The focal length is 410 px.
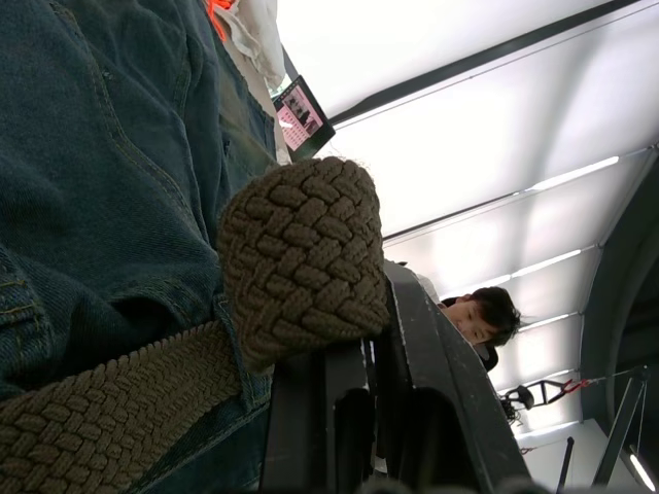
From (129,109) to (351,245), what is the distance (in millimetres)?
221

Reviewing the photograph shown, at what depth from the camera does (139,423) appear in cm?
9.0

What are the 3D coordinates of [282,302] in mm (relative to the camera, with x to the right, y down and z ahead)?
(-7, 9, 65)

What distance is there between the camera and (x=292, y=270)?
0.066 meters

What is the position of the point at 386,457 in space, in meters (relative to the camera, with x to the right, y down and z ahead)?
(0.009, 0.034, 0.066)

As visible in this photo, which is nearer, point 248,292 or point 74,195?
point 248,292

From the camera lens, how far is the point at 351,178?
0.076 meters

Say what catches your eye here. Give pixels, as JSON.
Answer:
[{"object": "person", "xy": [482, 321]}]

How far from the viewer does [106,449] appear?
0.270ft

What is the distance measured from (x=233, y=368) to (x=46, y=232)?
0.100 metres

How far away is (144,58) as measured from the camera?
0.269 metres

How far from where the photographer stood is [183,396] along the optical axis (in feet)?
0.339

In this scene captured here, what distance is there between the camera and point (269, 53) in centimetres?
69.7

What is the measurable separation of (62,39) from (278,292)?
0.215m

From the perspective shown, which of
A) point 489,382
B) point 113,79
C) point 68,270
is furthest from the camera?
point 113,79

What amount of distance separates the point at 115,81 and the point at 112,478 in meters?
0.220

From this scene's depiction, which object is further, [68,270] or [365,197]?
[68,270]

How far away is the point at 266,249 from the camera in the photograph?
68 millimetres
